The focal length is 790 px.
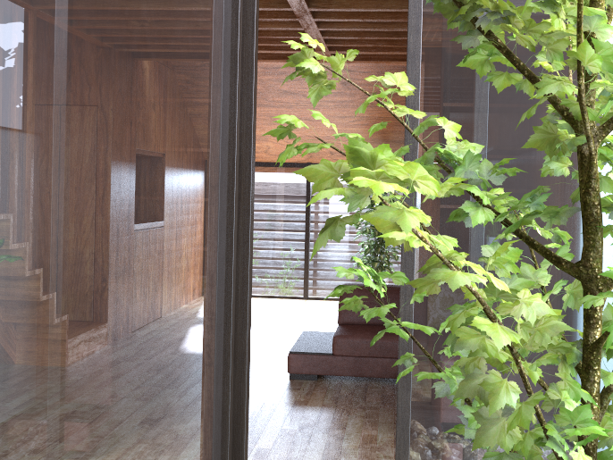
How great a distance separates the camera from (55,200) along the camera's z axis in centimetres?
130

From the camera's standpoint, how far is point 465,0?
163 cm

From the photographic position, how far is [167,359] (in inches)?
78.0

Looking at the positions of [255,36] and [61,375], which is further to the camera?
[255,36]

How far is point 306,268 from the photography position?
9.02 meters

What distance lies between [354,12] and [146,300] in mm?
3413

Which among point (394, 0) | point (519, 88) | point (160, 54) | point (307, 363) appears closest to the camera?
point (519, 88)

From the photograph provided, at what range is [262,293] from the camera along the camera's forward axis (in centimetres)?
913

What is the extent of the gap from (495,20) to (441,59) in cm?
100

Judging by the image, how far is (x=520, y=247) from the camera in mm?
2570

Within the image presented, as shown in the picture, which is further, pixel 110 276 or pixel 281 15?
pixel 281 15

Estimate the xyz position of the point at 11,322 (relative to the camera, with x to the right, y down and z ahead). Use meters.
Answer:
(-0.43, 0.13, 1.17)

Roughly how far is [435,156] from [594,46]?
47 centimetres

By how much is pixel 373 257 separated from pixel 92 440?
7.01m

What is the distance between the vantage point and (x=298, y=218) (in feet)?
29.7

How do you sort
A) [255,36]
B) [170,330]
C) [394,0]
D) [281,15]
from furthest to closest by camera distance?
[281,15] > [394,0] > [255,36] > [170,330]

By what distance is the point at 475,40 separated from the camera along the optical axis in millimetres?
1609

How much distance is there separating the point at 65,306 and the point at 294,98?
22.2ft

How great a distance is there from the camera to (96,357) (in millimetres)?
1513

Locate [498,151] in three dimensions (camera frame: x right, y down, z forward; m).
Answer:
(0.63, -0.26, 2.56)

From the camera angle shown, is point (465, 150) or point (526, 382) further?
point (465, 150)

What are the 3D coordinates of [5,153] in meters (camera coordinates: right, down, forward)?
(-0.43, -0.11, 1.13)

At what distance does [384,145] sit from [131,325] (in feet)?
2.87
